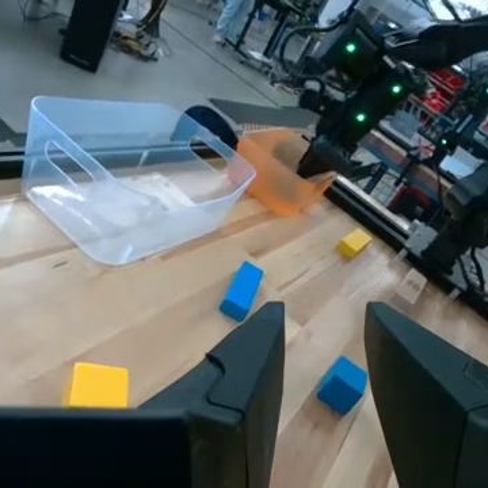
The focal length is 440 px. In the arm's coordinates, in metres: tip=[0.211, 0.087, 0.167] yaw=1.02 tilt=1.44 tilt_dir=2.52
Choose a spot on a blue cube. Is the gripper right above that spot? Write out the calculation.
Blue cube: pixel (340, 387)
Spot straight below the gripper: below the image
Gap right in the image: about 0.128 m
Gap up in the image: about 0.180 m
Image right, in the arm's axes = (cos(yaw), sin(yaw)) = (cos(1.02), sin(1.02)) = (0.523, 0.852)
Image up, in the arm's axes = (-sin(yaw), cos(yaw)) = (-0.852, 0.523)
Move = gap right * image right + gap up * image up = 0.128 * (0.523, 0.852) + 0.180 * (-0.852, 0.523) = (-0.086, 0.203) m
Target = tip + move = (0.211, 0.087) + (-0.086, 0.203) = (0.125, 0.290) m
Length of the move = sqrt((-0.086)^2 + 0.203^2) = 0.220 m
Lined up (within 0.02 m)? 0.220 >= 0.02, so no
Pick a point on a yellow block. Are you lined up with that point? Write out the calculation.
Yellow block: pixel (96, 391)
Spot straight below the gripper: below the image
Gap right in the image: about -0.046 m
Gap up in the image: about 0.087 m
Image right, in the arm's axes = (cos(yaw), sin(yaw)) = (cos(1.02), sin(1.02)) = (0.523, 0.852)
Image up, in the arm's axes = (-sin(yaw), cos(yaw)) = (-0.852, 0.523)
Move = gap right * image right + gap up * image up = -0.046 * (0.523, 0.852) + 0.087 * (-0.852, 0.523) = (-0.098, 0.006) m
Target = tip + move = (0.211, 0.087) + (-0.098, 0.006) = (0.113, 0.093) m
Length of the move = sqrt((-0.098)^2 + 0.006^2) = 0.098 m
Lined up (within 0.02 m)? 0.098 >= 0.02, so no
